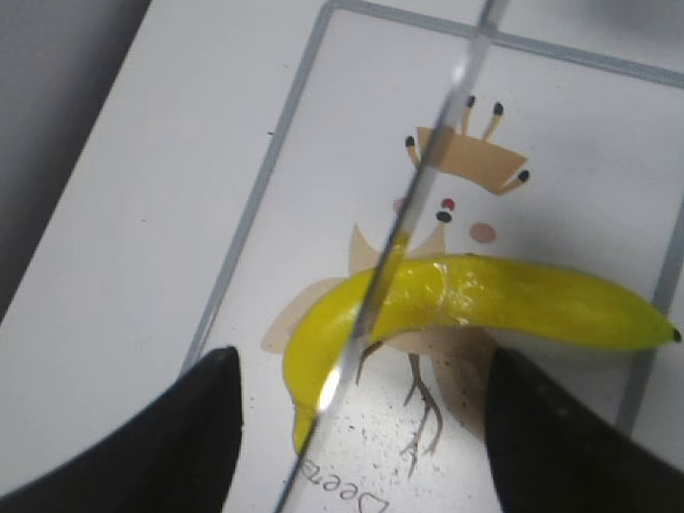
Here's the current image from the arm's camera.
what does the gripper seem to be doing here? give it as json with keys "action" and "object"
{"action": "reaching for or picking up", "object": "yellow banana"}
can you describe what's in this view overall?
a yellow banana, probably a toy, lies on a white surface printed with a cartoon animal and grey lines. a blurry grey strip crosses the view diagonally up close, and two dark, out-of-focus gripper fingers poke in from the bottom.
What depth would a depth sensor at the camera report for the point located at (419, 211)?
Around 30.6 centimetres
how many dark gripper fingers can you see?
two
